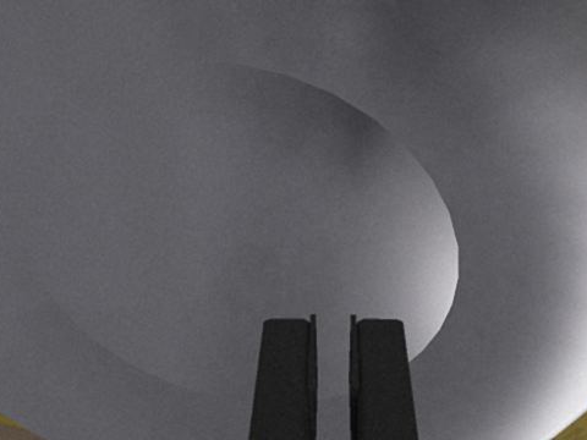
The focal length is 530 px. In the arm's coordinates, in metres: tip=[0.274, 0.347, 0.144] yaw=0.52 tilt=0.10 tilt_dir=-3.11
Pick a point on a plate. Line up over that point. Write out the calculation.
Plate: at (291, 202)
Spot straight below the gripper: (346, 222)
Error right in the picture ≈ -0.017 m
Error up in the picture ≈ 0.006 m
Picture right, in the arm's axes = (cos(yaw), sin(yaw)) = (cos(0.52), sin(0.52)) = (0.868, 0.497)
Picture up, in the arm's axes = (-sin(yaw), cos(yaw)) = (-0.497, 0.868)
Move = error right × picture right + error up × picture up = -0.017 × (0.868, 0.497) + 0.006 × (-0.497, 0.868) = (-0.018, -0.003) m
New position = tip + move = (0.274, 0.347) + (-0.018, -0.003) = (0.256, 0.344) m
Length of the move = √((-0.018)² + (-0.003)²) = 0.018 m
Lined up to begin with (within 0.02 m)? 0.018 < 0.02, so yes
